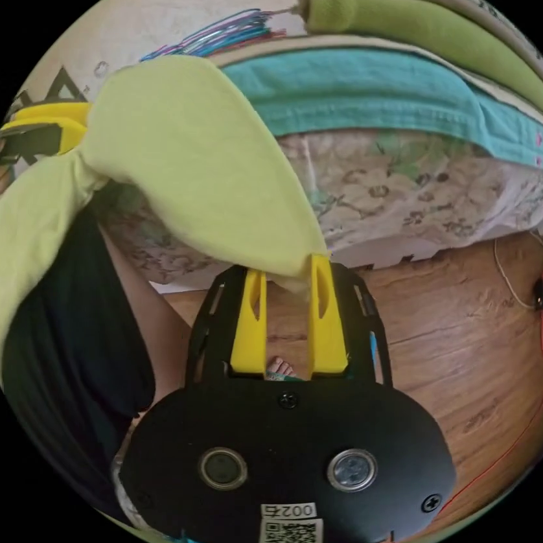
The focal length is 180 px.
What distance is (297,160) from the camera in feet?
0.382

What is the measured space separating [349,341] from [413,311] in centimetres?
54.6

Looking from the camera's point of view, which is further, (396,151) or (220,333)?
(396,151)

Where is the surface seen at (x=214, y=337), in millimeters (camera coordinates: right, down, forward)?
(-24, 27, 71)

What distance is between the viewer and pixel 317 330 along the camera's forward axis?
2.81 inches

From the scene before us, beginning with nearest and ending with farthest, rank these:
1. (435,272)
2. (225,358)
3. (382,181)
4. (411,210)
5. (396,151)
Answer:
(225,358) → (396,151) → (382,181) → (411,210) → (435,272)

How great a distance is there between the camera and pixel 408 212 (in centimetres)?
16.1

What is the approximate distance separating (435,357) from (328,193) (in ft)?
2.020

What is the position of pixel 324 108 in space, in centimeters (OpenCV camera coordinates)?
(2.9, -9.6, 7.7)

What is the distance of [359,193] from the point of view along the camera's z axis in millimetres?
142

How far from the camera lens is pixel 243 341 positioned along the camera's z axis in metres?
0.070

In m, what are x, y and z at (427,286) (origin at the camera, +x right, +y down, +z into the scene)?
(0.478, 0.055, 0.430)

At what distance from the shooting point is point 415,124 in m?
0.068

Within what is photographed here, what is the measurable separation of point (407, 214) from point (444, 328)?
48.8cm

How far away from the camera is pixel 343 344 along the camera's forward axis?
0.066 meters

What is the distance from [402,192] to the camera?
5.25 inches

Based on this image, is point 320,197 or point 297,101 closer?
point 297,101

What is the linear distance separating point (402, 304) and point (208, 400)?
1.910ft

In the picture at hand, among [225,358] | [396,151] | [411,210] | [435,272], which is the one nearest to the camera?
[225,358]

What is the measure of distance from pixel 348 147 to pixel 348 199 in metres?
0.057

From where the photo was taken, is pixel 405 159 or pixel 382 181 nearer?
pixel 405 159

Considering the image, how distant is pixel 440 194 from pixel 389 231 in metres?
0.078

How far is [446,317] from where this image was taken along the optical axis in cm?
37.9
